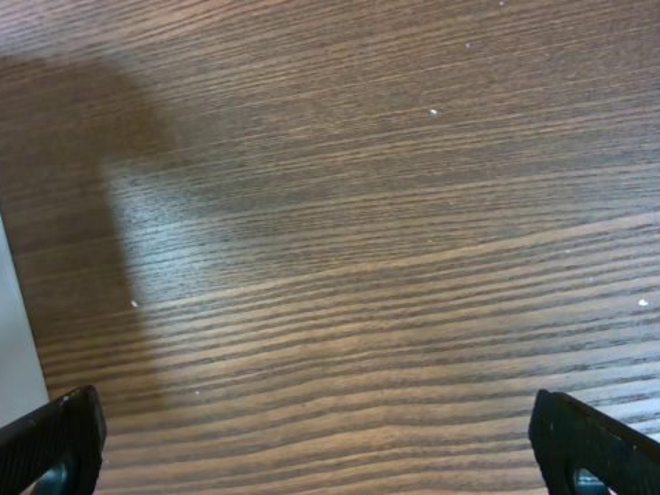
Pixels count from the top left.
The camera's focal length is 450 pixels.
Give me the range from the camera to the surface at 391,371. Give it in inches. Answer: Approx. 7.6 in
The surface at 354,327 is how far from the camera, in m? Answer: Approx. 0.195 m
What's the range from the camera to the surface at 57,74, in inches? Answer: Approx. 8.2 in
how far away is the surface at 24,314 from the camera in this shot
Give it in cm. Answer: Approx. 21.6 cm
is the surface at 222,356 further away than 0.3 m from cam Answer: No
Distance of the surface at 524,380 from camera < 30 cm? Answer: Yes
